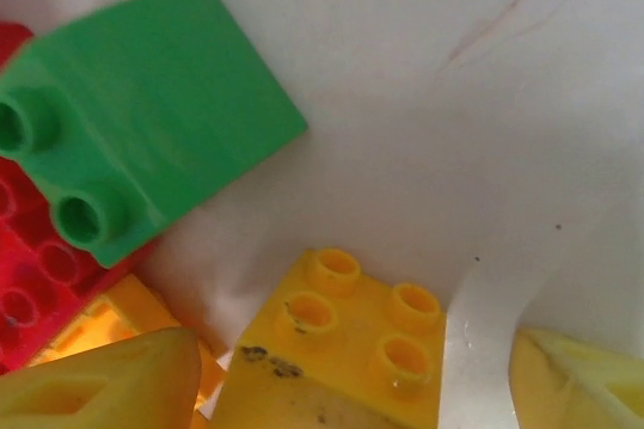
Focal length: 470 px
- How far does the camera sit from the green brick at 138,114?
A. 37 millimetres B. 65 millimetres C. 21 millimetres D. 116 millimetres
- B
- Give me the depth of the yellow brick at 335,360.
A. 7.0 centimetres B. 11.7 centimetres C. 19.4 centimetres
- A
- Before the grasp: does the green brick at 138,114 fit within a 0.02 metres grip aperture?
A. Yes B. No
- B
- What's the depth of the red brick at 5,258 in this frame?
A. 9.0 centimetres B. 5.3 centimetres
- A
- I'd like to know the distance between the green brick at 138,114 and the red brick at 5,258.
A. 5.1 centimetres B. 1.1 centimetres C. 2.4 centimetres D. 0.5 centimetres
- A
